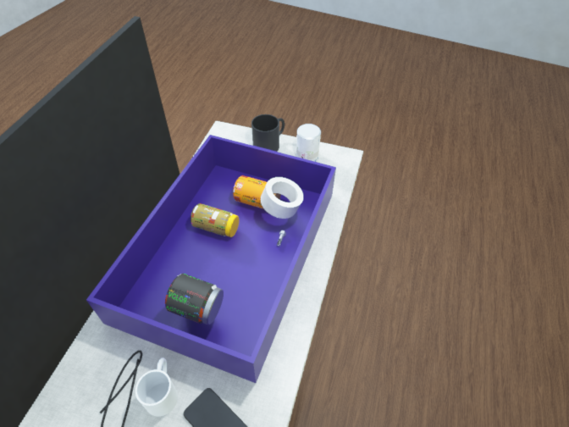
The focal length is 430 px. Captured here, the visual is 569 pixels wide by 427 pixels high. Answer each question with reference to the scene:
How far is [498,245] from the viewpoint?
2.34m

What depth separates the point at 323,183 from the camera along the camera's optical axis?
1265 mm

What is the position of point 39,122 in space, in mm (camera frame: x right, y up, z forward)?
(-592, 220, 1029)

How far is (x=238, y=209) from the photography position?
4.140 feet

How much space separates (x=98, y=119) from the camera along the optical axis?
123.9 cm

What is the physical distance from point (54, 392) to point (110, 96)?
812 millimetres

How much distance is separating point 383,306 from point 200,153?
128.8 centimetres

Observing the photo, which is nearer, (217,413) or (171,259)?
(217,413)

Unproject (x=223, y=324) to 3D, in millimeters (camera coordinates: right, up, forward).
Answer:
(-149, -267, 1031)

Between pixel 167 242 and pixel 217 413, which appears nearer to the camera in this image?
pixel 217 413

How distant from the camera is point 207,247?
1.17 m

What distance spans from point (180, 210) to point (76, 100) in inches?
15.71

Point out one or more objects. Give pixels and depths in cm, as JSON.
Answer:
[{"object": "mug", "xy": [156, 390], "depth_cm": 92.9}, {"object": "jar", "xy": [194, 299], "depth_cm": 91.4}, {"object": "can", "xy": [308, 141], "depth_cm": 131.6}]

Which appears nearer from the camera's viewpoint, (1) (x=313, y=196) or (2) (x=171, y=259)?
(2) (x=171, y=259)

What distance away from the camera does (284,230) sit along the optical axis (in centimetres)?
121.5

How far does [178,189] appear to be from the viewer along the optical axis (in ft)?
3.88

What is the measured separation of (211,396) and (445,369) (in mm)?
1353

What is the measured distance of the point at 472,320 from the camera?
2056mm
